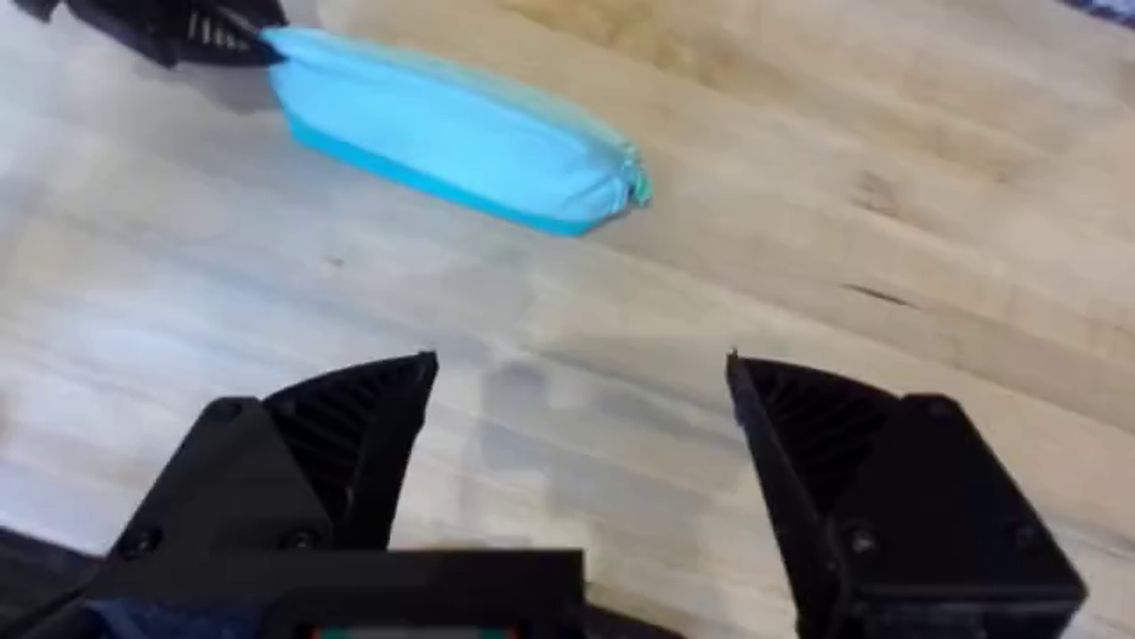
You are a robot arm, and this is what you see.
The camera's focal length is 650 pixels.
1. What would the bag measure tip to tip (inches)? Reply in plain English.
Best guess, 9.9 inches.
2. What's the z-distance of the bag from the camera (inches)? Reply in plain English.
It's roughly 15.1 inches from the lens.
